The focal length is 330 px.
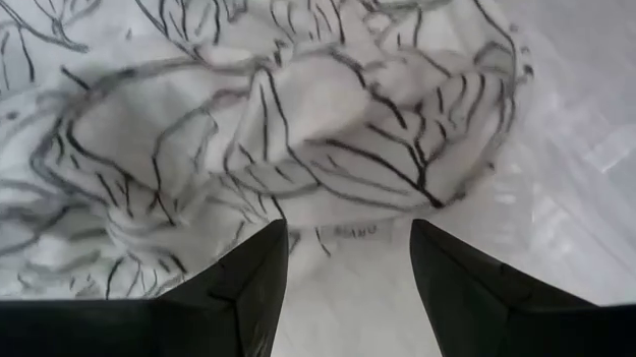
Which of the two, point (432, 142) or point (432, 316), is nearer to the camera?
point (432, 316)

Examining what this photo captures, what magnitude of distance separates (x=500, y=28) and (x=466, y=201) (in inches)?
2.70

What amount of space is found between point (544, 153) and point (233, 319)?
0.424 feet

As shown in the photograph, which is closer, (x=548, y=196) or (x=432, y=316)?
(x=432, y=316)

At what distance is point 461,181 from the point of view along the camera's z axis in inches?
5.35

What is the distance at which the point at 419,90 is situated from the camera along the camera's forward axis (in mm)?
123

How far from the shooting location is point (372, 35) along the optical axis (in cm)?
13.6

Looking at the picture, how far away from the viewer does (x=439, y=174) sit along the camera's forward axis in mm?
134

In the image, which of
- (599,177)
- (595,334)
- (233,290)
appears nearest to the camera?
(595,334)

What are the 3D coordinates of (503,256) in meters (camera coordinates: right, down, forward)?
(0.076, 0.032, 0.135)

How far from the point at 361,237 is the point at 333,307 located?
0.037 metres

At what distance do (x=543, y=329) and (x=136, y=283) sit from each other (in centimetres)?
16.5

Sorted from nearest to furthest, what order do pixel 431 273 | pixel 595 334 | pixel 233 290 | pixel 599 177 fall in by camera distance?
pixel 595 334
pixel 233 290
pixel 431 273
pixel 599 177

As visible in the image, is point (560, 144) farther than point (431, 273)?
Yes

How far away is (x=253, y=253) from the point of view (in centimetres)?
7.9

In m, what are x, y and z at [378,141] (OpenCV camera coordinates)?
(0.023, -0.014, 0.127)

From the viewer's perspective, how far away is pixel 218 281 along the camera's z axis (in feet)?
0.215

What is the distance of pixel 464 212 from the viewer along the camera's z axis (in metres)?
0.137

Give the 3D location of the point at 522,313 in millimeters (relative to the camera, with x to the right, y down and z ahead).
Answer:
(34, 23, 55)

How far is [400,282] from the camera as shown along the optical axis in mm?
145

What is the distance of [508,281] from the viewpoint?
0.214 ft

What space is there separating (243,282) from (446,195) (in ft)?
0.328

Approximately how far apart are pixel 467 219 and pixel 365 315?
0.205 feet
